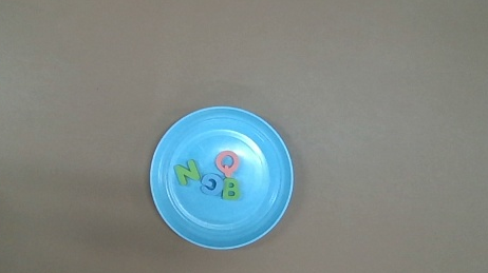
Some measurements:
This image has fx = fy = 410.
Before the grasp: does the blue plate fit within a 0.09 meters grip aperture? nope
